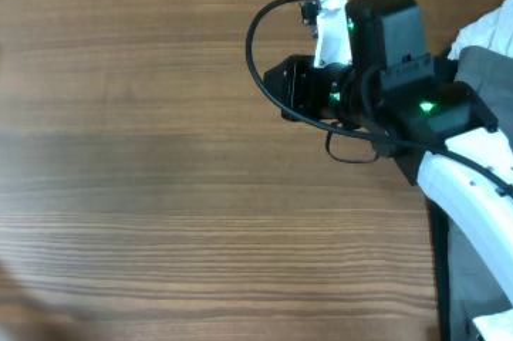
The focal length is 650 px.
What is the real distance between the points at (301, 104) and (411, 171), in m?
0.16
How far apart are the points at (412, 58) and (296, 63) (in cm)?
12.6
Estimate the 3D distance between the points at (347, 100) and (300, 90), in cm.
5.5
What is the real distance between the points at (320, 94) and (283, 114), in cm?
4.3
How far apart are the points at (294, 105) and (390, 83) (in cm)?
12.0
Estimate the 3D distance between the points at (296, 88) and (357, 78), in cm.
6.3
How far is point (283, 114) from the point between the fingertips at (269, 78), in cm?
10.3
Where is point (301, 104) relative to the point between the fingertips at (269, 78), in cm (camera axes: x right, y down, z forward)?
2.4, 4.0, -9.5
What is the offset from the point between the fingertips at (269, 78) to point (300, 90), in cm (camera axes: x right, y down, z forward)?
2.2, 2.6, -10.1
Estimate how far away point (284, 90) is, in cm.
75.7
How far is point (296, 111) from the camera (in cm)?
66.9
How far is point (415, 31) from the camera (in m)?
0.56
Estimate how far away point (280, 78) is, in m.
0.76
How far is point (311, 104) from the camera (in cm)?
67.7
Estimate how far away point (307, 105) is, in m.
0.68
